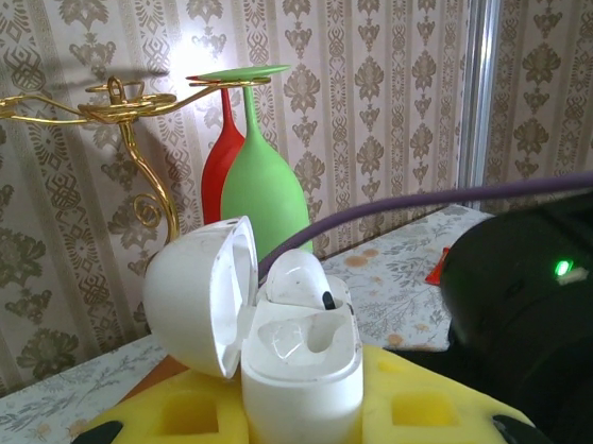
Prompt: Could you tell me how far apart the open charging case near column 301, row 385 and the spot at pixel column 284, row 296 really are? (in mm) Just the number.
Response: 28

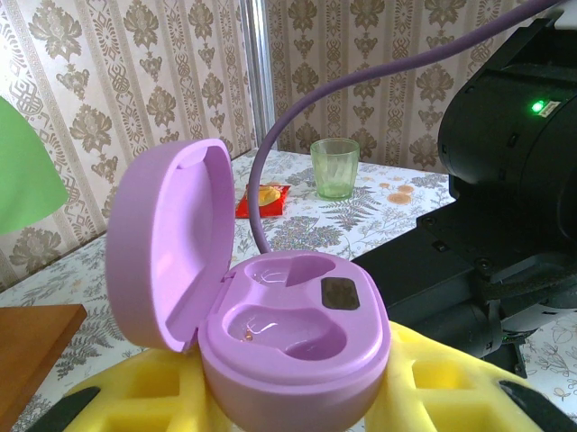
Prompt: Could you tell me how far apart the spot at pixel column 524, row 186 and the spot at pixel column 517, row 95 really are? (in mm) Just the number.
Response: 38

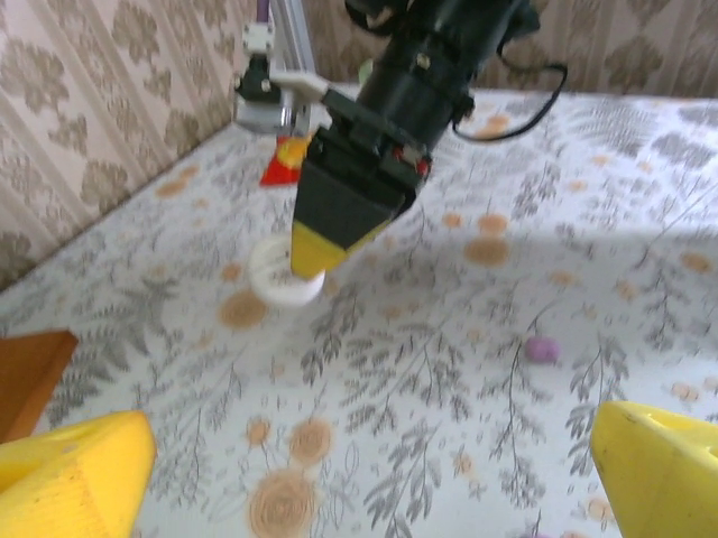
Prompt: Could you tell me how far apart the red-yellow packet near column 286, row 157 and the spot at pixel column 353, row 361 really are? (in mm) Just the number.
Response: 311

